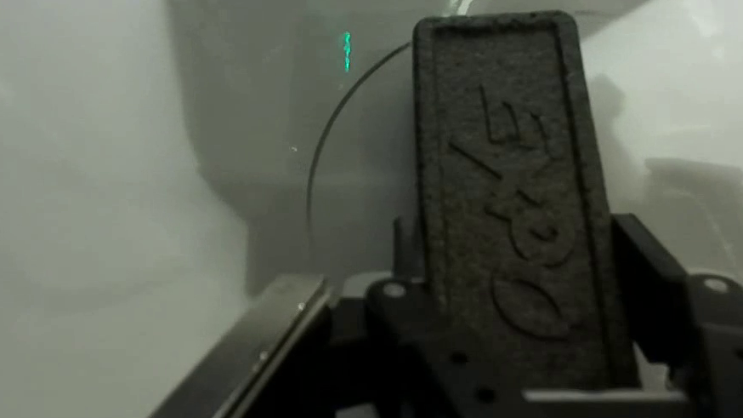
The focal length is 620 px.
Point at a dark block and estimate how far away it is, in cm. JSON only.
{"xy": [504, 140], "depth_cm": 15.5}
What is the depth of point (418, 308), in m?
0.11
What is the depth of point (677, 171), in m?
0.18
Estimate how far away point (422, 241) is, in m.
0.15
